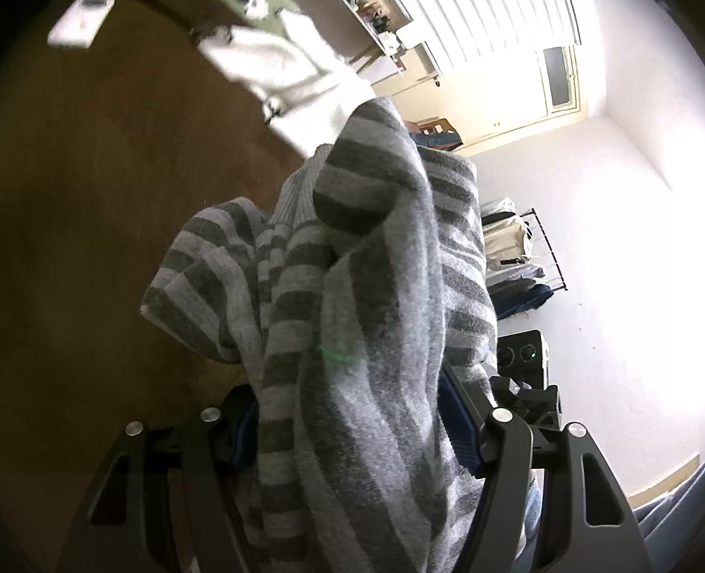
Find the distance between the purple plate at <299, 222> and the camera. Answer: I can't answer that: there isn't a purple plate in the photo.
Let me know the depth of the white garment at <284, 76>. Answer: Around 39.6cm.
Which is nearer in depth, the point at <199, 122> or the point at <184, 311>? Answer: The point at <184, 311>.
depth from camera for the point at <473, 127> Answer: Around 200.2cm.
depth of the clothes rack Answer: Around 149.3cm.
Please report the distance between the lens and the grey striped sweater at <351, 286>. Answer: Around 7.6cm.
